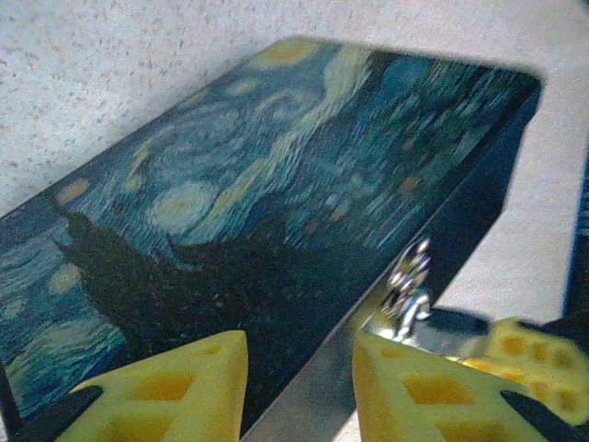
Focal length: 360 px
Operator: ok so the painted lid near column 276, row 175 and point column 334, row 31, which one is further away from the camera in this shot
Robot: point column 334, row 31
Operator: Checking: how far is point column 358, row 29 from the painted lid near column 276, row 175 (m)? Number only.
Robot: 0.263
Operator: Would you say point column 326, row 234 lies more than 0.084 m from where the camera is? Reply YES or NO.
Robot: YES
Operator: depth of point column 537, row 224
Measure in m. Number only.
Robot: 0.597
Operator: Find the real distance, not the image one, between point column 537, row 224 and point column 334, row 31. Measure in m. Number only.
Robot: 0.492
